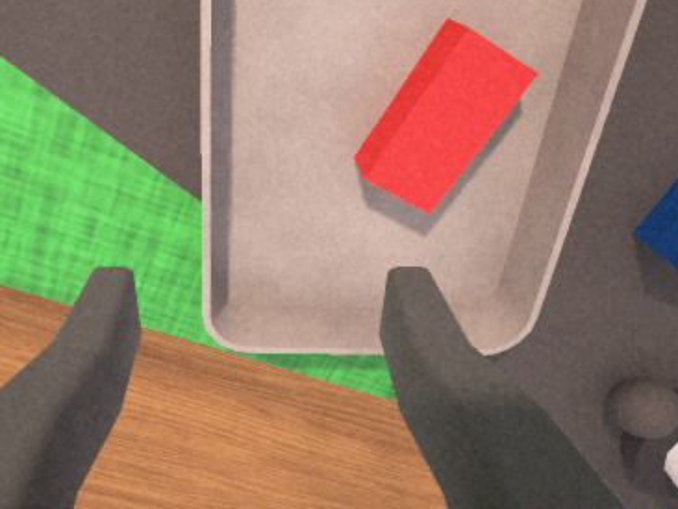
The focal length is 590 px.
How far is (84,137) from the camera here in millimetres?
265

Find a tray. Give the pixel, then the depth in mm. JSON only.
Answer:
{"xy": [356, 13], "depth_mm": 257}

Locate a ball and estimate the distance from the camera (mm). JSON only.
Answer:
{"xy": [645, 408], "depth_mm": 371}

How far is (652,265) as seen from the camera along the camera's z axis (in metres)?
0.356

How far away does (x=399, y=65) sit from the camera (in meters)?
0.272

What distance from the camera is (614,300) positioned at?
36.5cm

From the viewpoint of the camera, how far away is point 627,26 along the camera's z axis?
244 mm

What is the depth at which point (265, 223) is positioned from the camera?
0.300 meters

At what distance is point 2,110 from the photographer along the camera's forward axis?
252 millimetres

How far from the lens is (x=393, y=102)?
27.6cm

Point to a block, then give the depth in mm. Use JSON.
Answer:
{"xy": [441, 115], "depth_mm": 259}
